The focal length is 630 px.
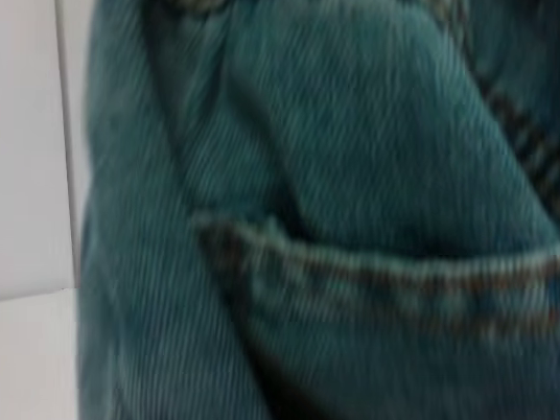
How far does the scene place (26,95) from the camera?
2.796ft

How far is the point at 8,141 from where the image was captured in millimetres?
843

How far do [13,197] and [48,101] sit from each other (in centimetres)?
13.9

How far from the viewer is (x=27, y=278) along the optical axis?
2.848ft

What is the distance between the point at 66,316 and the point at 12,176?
23.1 cm

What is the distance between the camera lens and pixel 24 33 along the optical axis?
84.2 centimetres

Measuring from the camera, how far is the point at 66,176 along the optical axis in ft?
2.934

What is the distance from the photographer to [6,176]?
84.4 centimetres

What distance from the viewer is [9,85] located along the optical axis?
837mm

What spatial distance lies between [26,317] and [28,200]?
7.69 inches

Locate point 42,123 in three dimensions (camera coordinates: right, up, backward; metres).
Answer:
(-0.323, 0.117, -0.868)

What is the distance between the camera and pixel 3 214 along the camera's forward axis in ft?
2.773

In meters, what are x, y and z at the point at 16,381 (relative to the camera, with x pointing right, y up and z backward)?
(-0.224, -0.146, -0.543)

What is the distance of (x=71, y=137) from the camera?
0.894 meters

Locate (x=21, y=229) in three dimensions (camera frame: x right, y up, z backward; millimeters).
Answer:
(-348, -26, -860)
